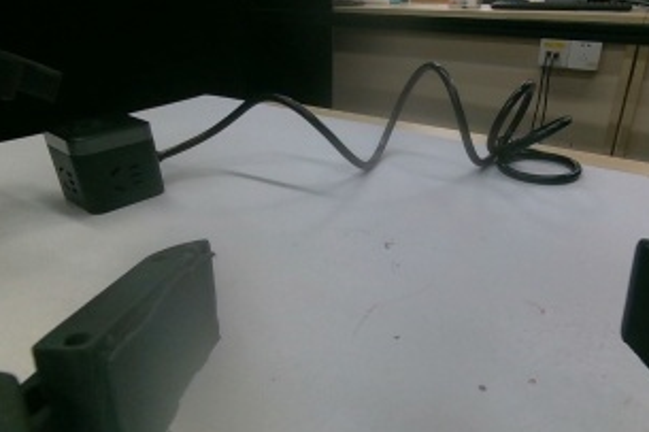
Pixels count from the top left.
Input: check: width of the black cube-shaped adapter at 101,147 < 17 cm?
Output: yes
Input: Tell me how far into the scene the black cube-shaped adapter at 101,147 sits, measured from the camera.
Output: Around 0.324 m.
